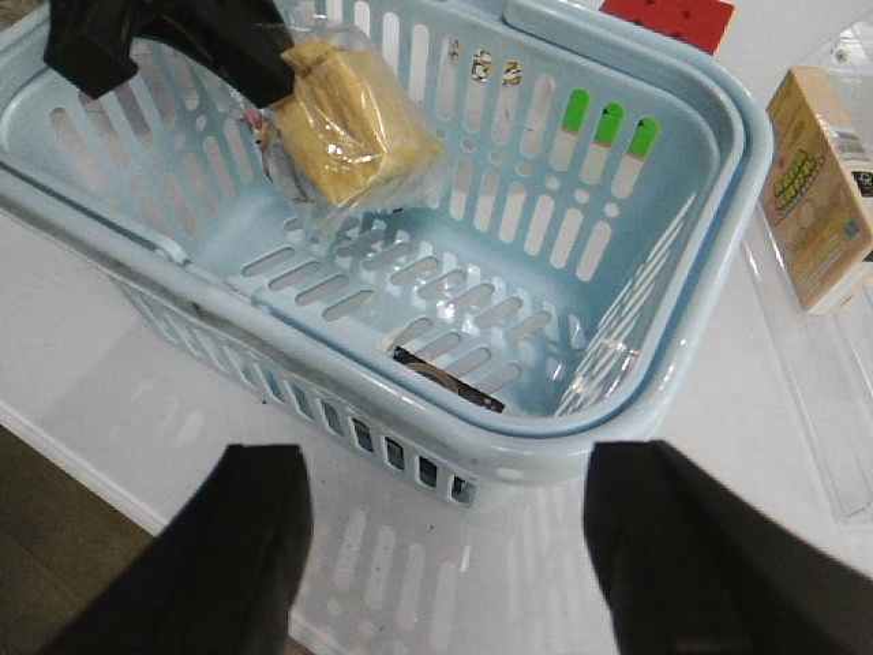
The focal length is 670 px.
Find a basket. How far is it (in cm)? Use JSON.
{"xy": [555, 287], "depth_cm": 45.2}
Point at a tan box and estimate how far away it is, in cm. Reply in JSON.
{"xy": [816, 198], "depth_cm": 44.7}
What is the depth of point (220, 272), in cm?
45.3
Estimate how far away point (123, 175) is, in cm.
36.8
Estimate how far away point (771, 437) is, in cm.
41.8
